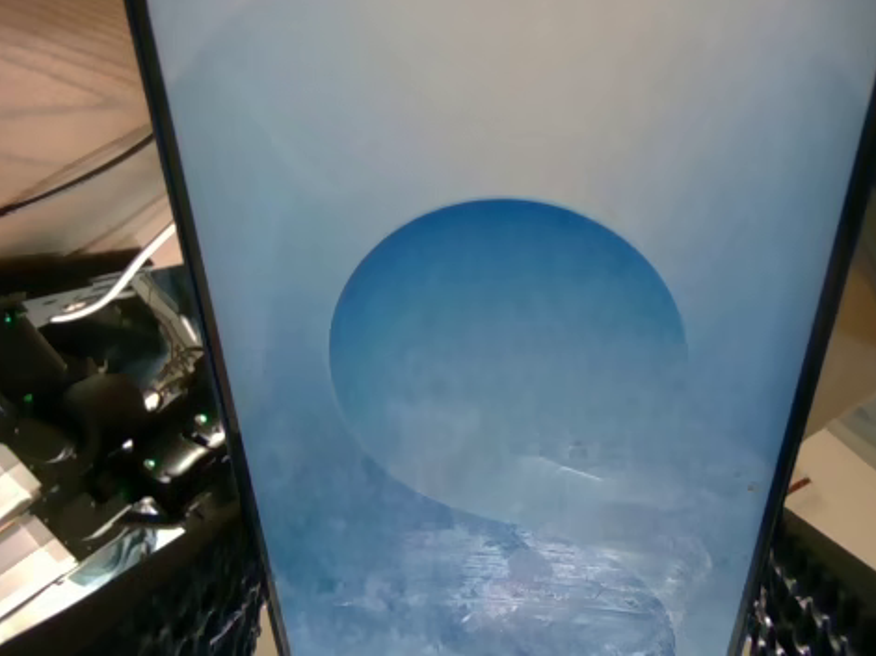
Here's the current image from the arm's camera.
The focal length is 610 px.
Q: Give me the depth of the phone. (Unit: centimeters)
A: Roughly 6.6 centimeters.
Q: Tell me how to nudge the arm so it's aiming right at the phone. (Unit: centimeters)
A: 0.2 centimeters right, 5.7 centimeters up.
